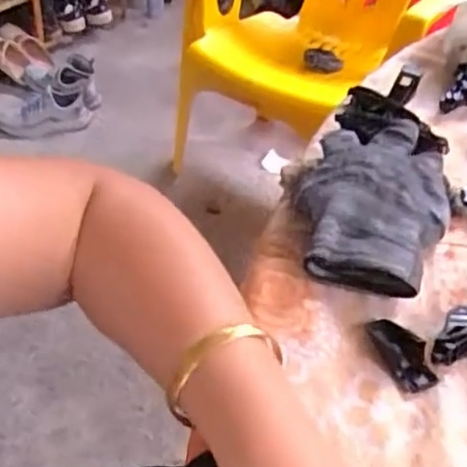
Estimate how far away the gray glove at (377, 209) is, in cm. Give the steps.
Opposite edges: (392, 119), (392, 298)
True size ≈ 11.6 cm
Apparent size = 298 − 119 = 179 px
Focal length ≈ 620 px
Distance from the camera = focal length × true size ÷ apparent size = 620 × 11.6 ÷ 179 = 40.2 cm
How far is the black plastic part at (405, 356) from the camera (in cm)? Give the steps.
Opposite edges: (382, 319), (425, 390)
True size ≈ 4.4 cm
Apparent size = √((425 − 382)² + (390 − 319)²) = 83 px
Distance from the camera = focal length × true size ÷ apparent size = 620 × 4.4 ÷ 83 = 32.9 cm
